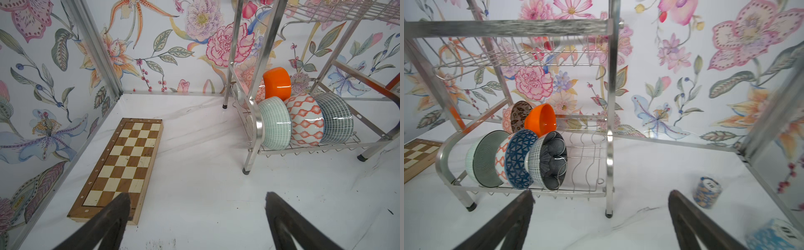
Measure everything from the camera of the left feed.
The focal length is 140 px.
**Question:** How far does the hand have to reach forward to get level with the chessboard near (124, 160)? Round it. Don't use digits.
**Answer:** nineteen centimetres

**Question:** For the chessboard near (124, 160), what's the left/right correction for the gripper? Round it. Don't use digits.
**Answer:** left by seventeen centimetres

